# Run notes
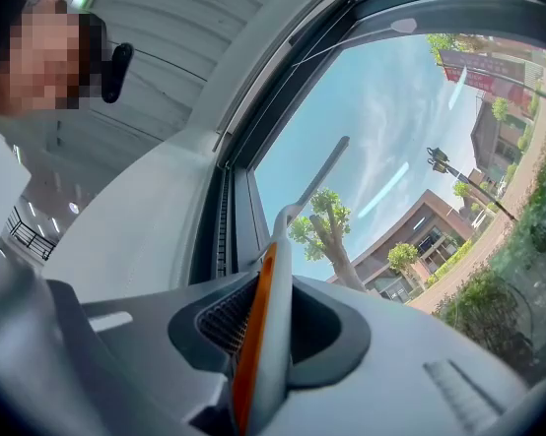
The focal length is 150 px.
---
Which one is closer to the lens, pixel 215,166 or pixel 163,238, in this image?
pixel 163,238
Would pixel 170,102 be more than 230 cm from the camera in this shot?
nope
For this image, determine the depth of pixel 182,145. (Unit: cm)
about 55.1 cm
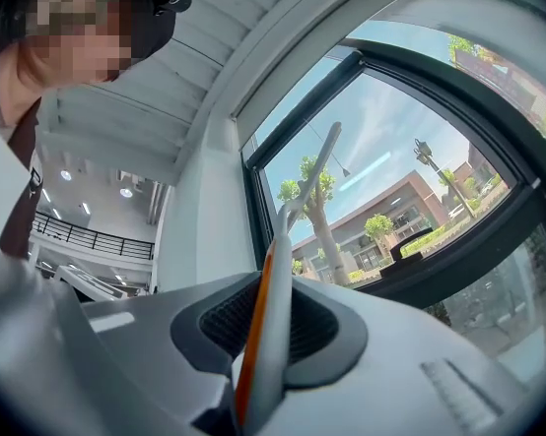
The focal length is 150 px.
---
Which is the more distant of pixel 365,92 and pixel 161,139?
pixel 161,139
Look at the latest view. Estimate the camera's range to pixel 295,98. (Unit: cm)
about 74.1 cm
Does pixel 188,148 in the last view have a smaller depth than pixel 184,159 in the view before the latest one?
nope
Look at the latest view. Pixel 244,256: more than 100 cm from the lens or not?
nope
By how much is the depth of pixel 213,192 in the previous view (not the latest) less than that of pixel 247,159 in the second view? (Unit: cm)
45.2 cm
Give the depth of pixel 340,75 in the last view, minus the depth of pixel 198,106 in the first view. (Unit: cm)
-51.1 cm
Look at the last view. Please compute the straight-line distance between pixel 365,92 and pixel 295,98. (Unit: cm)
about 42.8 cm
